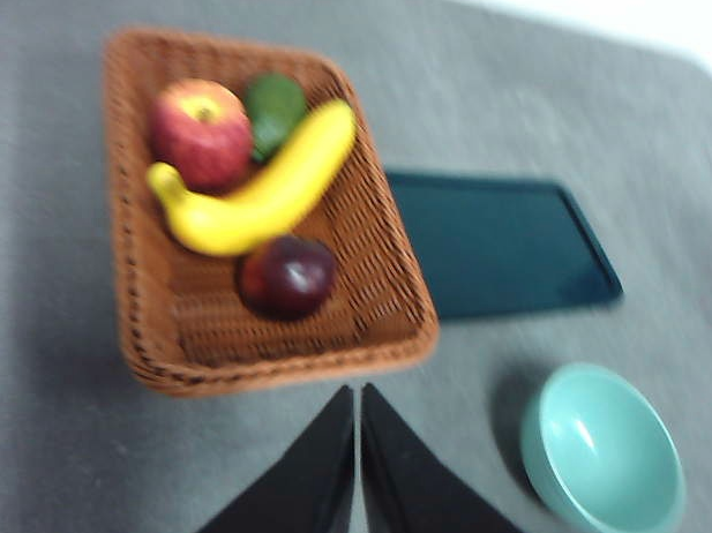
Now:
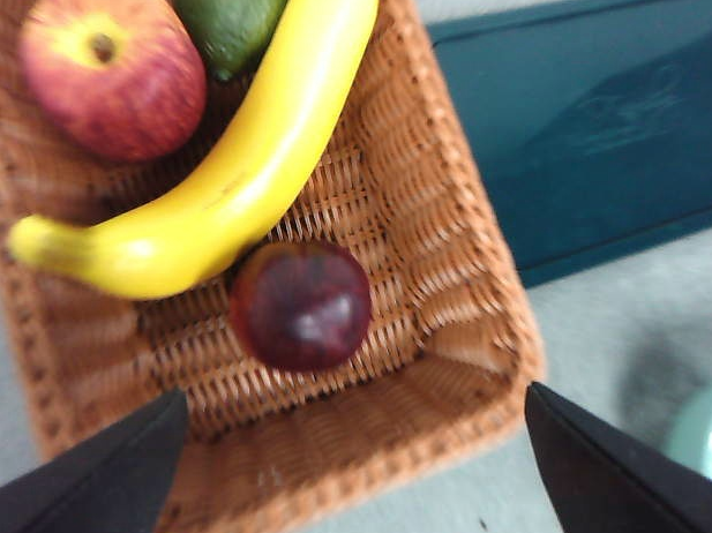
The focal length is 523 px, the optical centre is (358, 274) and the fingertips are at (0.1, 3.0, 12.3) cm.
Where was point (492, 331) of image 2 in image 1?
[406, 309]
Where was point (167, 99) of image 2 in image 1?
[232, 148]
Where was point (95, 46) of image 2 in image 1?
[200, 113]
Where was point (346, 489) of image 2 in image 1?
[309, 367]
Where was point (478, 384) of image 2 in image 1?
[395, 338]
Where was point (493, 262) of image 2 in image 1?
[409, 267]
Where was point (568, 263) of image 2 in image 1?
[456, 320]
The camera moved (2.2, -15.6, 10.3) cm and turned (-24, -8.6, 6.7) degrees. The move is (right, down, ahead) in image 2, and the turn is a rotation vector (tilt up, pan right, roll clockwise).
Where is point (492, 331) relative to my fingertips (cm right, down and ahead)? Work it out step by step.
In image 1: (406, 309)
Lens distortion: small
Without the rotation = (406, 309) rotated by (24, 8.6, -6.7) degrees = (484, 68)
Parallax in y = 68 - 331 = -263 px
Pixels from centre = 68 - 274 = -206 px
Depth = (focal length * move down - pixels from centre * move ahead) / parallax = (523 * (-15.6) - (-206) * 10.3) / (-263) = (-8158.8 - (-2121.8)) / (-263) = -6037 / (-263) = 23.0 cm
Right of the camera = (x - centre x) * depth / focal length = (492 - 358) * 23.0 / 523 = 5.9 cm
Down from the camera = (y - centre y) * depth / focal length = (331 - 274) * 23.0 / 523 = 2.5 cm
From the fingertips = (right, down, depth) - fingertips = (5.9, 2.5, 23.0) - (0.1, 3.0, 12.3) = (5.8, -0.5, 10.7) cm
Between the fingers? no
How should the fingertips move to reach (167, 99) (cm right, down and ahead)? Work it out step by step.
In image 1: (232, 148)
Lens distortion: small
Without the rotation = (232, 148) rotated by (24, 8.6, -6.7) degrees = (265, -103)
Parallax in y = -103 - 99 = -202 px
Pixels from centre = -103 - 274 = -377 px
Depth = (focal length * move down - pixels from centre * move ahead) / parallax = (523 * (-15.6) - (-377) * 10.3) / (-202) = (-8158.8 - (-3883.1)) / (-202) = -4275.7 / (-202) = 21.2 cm
Right of the camera = (x - centre x) * depth / focal length = (167 - 358) * 21.2 / 523 = -7.7 cm
Down from the camera = (y - centre y) * depth / focal length = (99 - 274) * 21.2 / 523 = -7.1 cm
From the fingertips = (right, down, depth) - fingertips = (-7.7, -7.1, 21.2) - (0.1, 3.0, 12.3) = (-7.8, -10.1, 8.9) cm
Between the fingers? no
